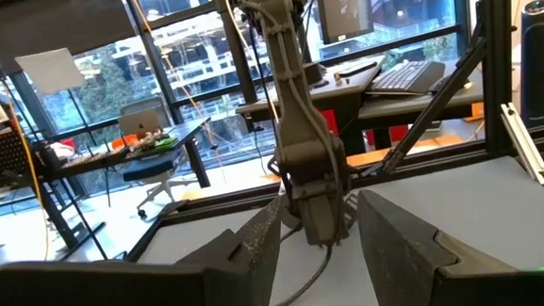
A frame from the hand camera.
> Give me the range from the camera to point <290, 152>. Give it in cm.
35.0 cm
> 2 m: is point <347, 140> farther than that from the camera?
no
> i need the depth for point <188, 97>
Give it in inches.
134.2 in
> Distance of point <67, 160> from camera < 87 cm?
no
